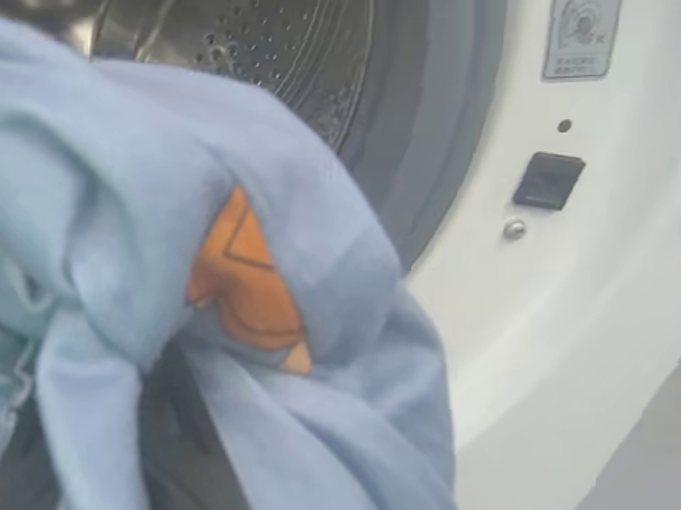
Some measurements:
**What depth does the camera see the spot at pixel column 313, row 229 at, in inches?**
Approximately 3.4 in.

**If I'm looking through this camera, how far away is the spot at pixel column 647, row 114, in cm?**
Looks like 29.3 cm.

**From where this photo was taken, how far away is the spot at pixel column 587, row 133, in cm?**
29.6 cm or so.

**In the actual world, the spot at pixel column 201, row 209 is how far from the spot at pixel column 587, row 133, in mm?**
Around 250 mm.

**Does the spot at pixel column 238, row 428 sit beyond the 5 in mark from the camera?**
no

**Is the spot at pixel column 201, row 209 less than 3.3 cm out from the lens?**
no

